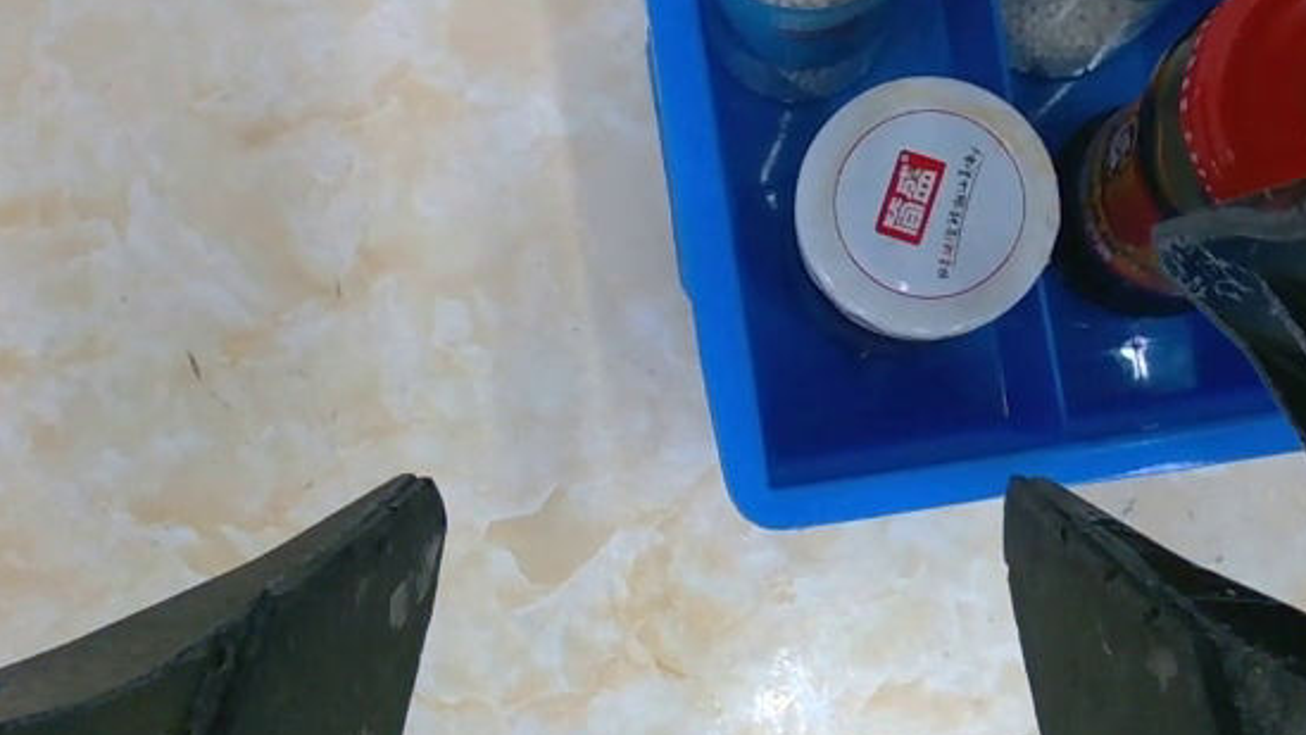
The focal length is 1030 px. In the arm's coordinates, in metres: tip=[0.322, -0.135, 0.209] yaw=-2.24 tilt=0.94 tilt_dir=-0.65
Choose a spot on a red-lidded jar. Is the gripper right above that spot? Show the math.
Red-lidded jar: pixel (1223, 136)
Spot straight below the gripper: (731, 478)
Error right in the picture: about 0.097 m
Error up in the picture: about 0.068 m
Picture right, in the arm's axes = (cos(yaw), sin(yaw)) = (cos(-2.24), sin(-2.24)) = (-0.620, -0.784)
Picture up, in the arm's axes = (-sin(yaw), cos(yaw)) = (0.784, -0.620)
Move = error right * picture right + error up * picture up = 0.097 * (-0.620, -0.784) + 0.068 * (0.784, -0.620) = (-0.007, -0.118) m
Goal = tip + move = (0.322, -0.135) + (-0.007, -0.118) = (0.315, -0.253) m
Distance to move = sqrt((-0.007)^2 + (-0.118)^2) = 0.118 m
Lined up (within 0.02 m)? 0.118 >= 0.02, so no
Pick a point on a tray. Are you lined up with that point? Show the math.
Tray: pixel (874, 426)
Spot straight below the gripper: (731, 478)
Error right in the picture: about 0.045 m
Error up in the picture: about 0.014 m
Picture right, in the arm's axes = (cos(yaw), sin(yaw)) = (cos(-2.24), sin(-2.24)) = (-0.620, -0.784)
Picture up, in the arm's axes = (-sin(yaw), cos(yaw)) = (0.784, -0.620)
Move = error right * picture right + error up * picture up = 0.045 * (-0.620, -0.784) + 0.014 * (0.784, -0.620) = (-0.017, -0.044) m
Goal = tip + move = (0.322, -0.135) + (-0.017, -0.044) = (0.305, -0.179) m
Distance to move = sqrt((-0.017)^2 + (-0.044)^2) = 0.047 m
Lined up (within 0.02 m)? 0.047 >= 0.02, so no
